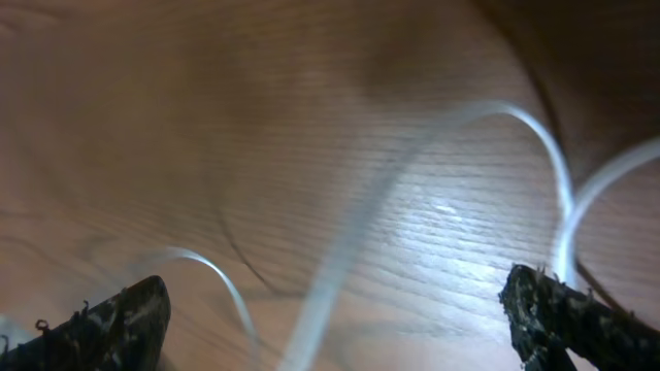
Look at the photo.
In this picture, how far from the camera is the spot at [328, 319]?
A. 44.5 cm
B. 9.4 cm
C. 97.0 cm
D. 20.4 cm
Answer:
D. 20.4 cm
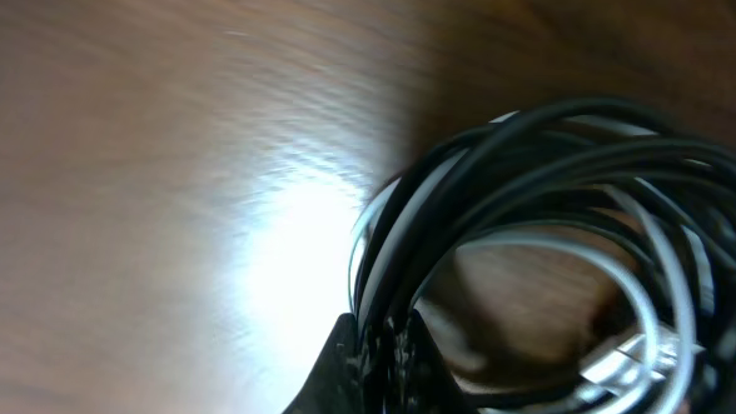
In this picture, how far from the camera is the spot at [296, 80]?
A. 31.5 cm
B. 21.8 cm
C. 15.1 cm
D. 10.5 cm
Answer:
D. 10.5 cm
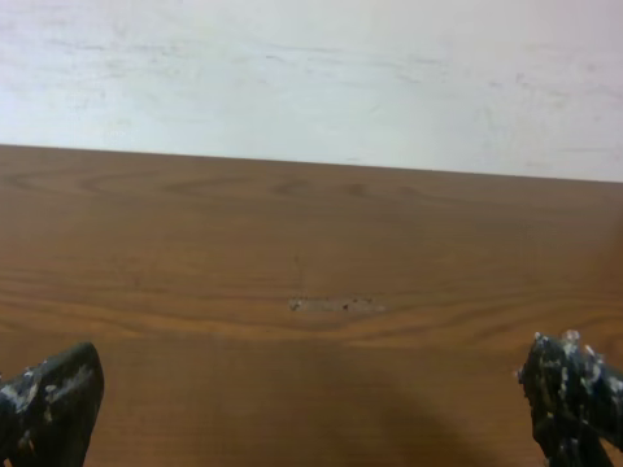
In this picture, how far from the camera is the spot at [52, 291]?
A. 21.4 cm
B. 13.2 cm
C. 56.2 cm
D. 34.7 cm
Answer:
D. 34.7 cm
